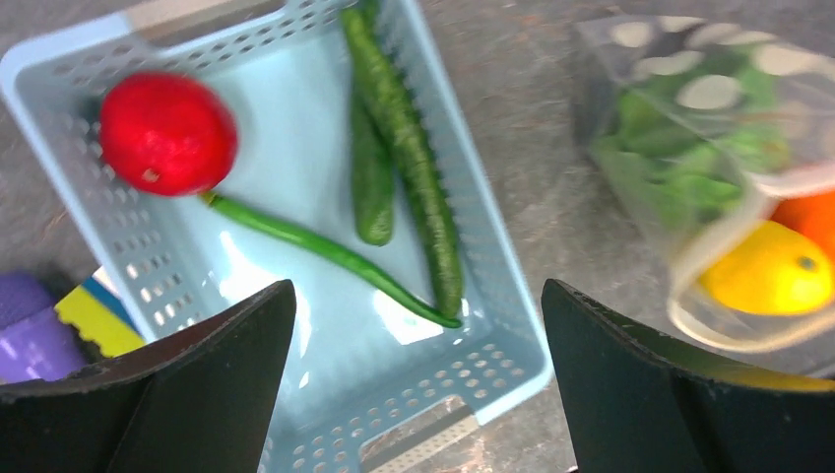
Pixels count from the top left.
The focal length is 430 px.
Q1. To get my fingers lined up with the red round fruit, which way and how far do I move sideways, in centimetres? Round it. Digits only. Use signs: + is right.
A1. -14

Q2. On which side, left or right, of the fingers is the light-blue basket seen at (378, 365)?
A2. left

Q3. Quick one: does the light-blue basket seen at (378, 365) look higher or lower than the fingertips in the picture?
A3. lower

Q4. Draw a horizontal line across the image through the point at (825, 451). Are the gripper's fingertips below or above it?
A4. above

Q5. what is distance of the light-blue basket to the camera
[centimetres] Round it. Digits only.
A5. 34

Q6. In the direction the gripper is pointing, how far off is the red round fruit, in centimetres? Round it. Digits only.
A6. 11

